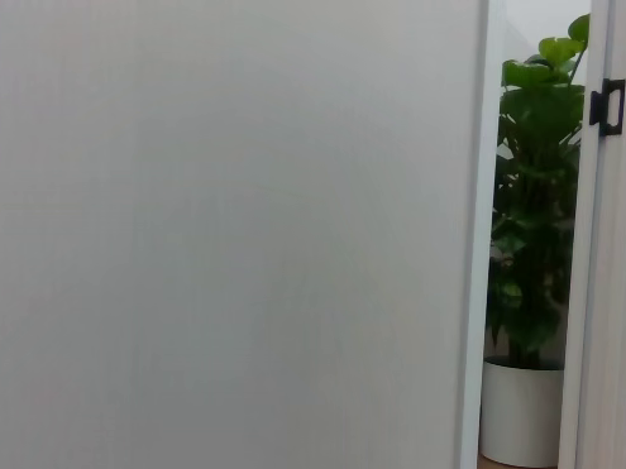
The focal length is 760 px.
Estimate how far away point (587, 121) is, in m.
1.654
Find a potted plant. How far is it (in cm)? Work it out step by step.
Position in the image: (540, 104)
Edge pixels: (517, 465), (546, 39)
Size in the image = sqrt((546 - 517)^2 + (465 - 39)^2) = 427 px
Actual size ≈ 142.7 cm
Depth = focal length * actual size / size in the image = 760 * 142.7 / 427 = 254.0 cm
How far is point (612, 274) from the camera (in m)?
1.651
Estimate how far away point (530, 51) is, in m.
2.797
